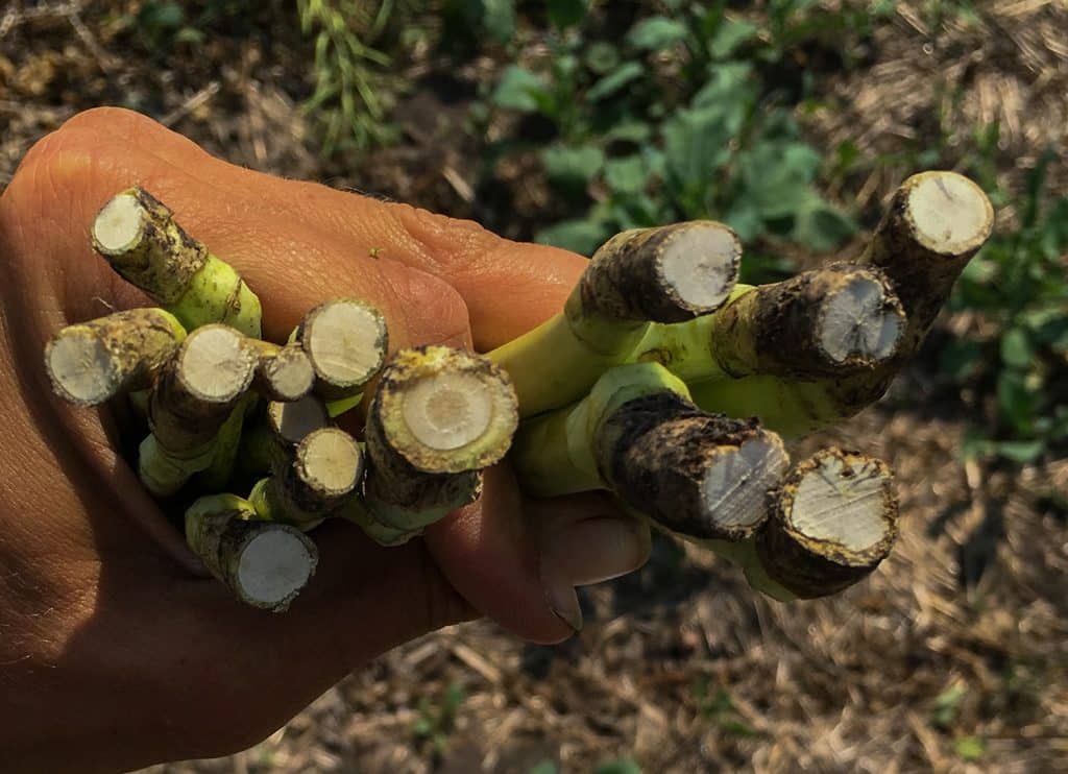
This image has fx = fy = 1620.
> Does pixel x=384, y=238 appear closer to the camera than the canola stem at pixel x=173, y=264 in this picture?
nope
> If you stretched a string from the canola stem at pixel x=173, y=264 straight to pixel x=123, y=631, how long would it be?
around 7.5 centimetres
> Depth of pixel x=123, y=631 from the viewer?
around 28.3 centimetres
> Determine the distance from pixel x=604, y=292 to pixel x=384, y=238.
around 7.7 centimetres
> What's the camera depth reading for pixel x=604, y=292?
around 24.1 centimetres
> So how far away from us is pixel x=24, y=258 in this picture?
around 27.7 centimetres
